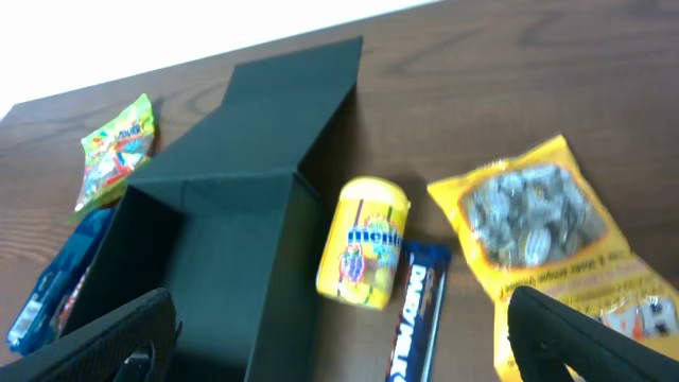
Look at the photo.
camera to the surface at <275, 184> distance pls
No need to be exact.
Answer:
11 in
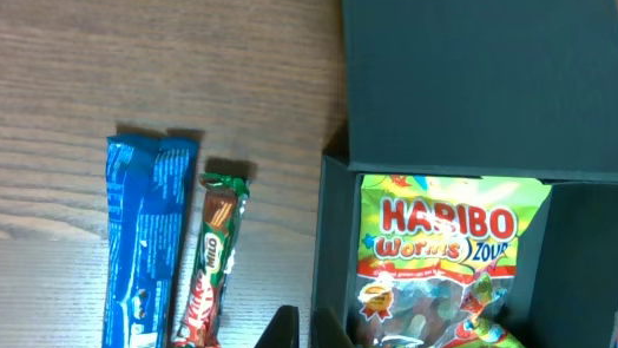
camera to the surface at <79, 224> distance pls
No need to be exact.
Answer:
11 in
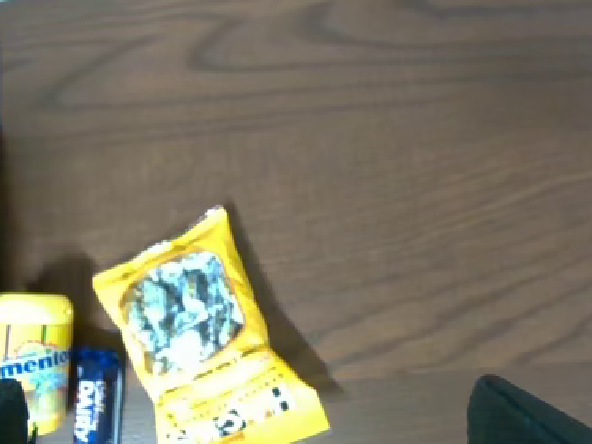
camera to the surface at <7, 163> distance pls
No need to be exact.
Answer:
16 in
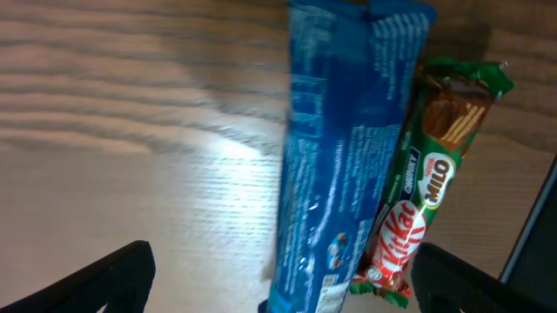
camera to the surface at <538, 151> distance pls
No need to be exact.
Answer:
6 in
